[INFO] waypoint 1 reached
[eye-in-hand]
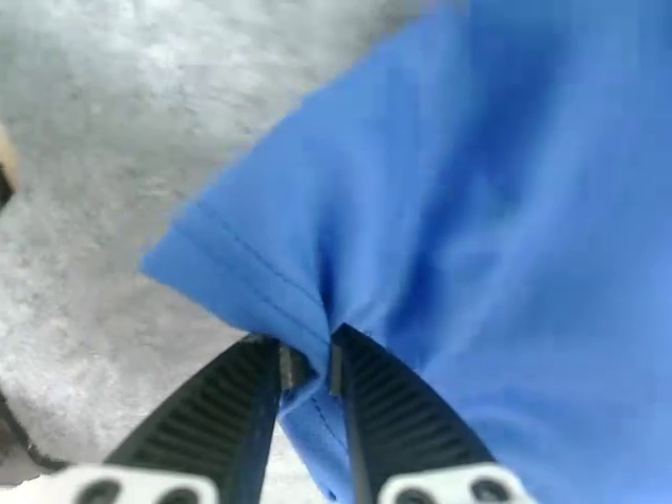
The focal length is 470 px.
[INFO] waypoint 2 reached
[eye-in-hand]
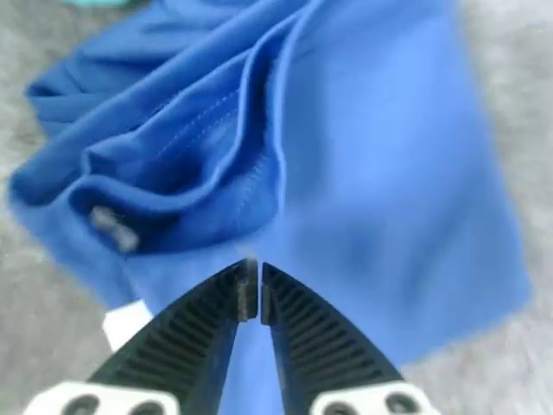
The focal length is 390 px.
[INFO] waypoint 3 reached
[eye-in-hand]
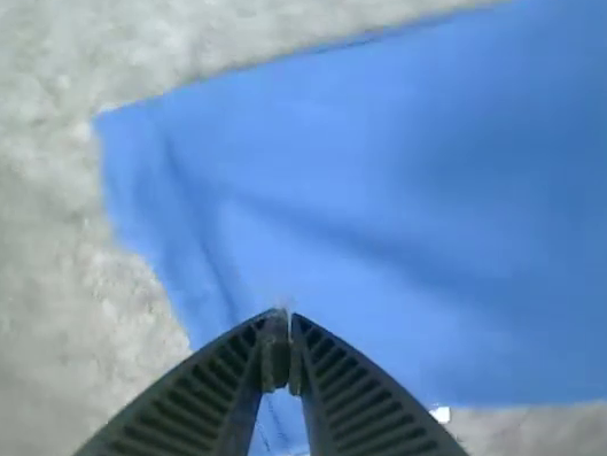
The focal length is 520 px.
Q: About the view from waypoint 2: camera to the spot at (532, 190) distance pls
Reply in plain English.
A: Roughly 15.7 cm.
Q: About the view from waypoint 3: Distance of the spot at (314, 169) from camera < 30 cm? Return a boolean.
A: true
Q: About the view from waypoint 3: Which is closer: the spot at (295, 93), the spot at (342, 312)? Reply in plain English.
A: The spot at (295, 93) is closest.
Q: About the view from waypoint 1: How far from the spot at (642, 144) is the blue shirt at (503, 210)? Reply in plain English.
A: The distance is about 3.2 cm.
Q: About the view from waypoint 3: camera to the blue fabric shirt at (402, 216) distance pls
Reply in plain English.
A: 19.5 cm or so.
